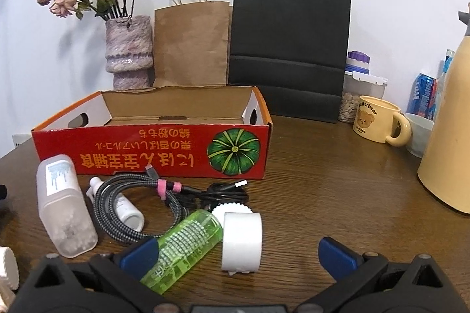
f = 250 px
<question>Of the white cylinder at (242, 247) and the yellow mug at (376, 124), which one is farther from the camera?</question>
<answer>the yellow mug</answer>
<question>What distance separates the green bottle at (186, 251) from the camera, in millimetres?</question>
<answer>169 millimetres</answer>
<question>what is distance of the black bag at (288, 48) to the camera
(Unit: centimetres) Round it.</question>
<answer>47 centimetres</answer>
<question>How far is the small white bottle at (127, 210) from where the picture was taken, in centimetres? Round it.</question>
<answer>20 centimetres</answer>
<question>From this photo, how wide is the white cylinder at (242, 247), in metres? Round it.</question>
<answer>0.03 metres</answer>
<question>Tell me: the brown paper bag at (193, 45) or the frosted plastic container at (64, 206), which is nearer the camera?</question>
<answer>the frosted plastic container</answer>
